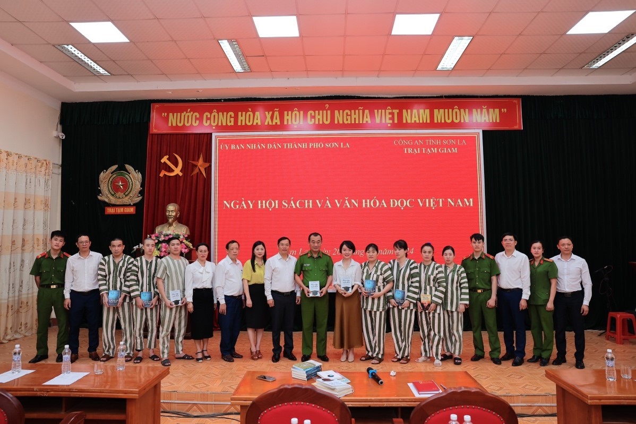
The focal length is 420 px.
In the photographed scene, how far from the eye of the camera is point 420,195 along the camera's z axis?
6.45 m

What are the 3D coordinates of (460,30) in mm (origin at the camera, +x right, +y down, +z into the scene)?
(1628, -2082, 4863)

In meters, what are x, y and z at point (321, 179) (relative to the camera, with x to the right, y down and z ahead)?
(0.05, -0.50, 6.53)

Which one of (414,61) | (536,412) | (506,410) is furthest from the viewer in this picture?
(414,61)

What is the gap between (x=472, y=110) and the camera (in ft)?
21.6

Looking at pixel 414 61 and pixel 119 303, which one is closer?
pixel 119 303

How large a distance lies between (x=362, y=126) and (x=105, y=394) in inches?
201

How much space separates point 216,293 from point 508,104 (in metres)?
5.19

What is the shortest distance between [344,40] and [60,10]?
305cm

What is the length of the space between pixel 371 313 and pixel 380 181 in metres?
2.37

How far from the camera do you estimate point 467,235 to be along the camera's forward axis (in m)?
6.37

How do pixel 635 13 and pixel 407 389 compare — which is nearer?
pixel 407 389

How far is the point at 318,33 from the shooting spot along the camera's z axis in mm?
4875

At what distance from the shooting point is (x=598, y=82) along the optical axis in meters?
6.22

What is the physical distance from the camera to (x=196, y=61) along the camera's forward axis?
5629mm

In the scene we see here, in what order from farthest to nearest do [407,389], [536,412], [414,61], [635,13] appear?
[414,61]
[635,13]
[536,412]
[407,389]

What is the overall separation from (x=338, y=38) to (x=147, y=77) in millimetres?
2941

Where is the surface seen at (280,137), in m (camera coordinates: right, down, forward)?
(-0.59, -1.16, 6.58)

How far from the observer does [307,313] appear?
4.84 metres

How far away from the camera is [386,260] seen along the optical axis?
6.29m

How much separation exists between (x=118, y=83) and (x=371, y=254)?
4.62 metres

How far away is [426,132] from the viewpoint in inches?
257
